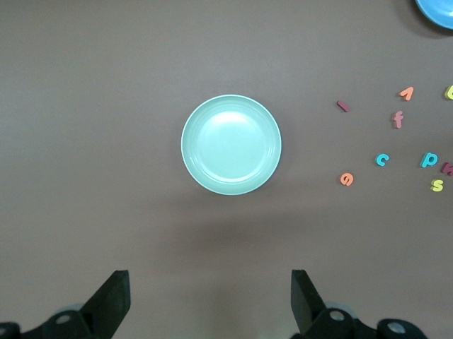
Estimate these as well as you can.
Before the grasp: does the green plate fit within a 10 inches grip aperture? yes
